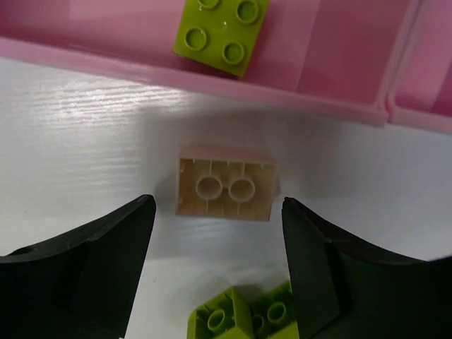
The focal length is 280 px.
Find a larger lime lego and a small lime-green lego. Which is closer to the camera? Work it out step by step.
Larger lime lego: at (219, 30), depth ≈ 11.2 cm
Small lime-green lego: at (223, 318), depth ≈ 16.4 cm
Compare the depths: 11.2 < 16.4
Closer to the camera: larger lime lego
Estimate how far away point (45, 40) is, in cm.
12.7
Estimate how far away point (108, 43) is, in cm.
12.9
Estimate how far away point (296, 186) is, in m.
0.161
